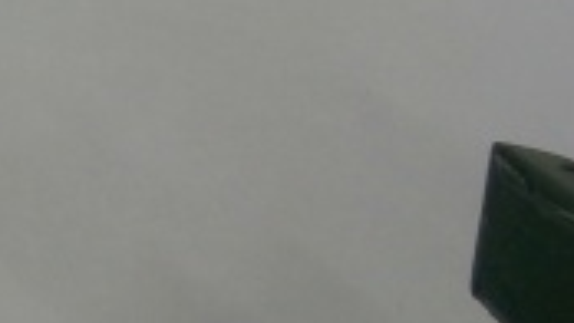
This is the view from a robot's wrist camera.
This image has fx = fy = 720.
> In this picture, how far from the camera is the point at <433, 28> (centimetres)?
About 21.0 cm from the camera.
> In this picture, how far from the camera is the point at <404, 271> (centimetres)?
17.6 cm.
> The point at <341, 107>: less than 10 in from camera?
Yes.
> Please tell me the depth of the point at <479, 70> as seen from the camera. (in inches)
8.1 in from the camera.
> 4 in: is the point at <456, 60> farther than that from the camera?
Yes.
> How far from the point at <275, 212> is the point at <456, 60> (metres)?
Close to 0.069 m.
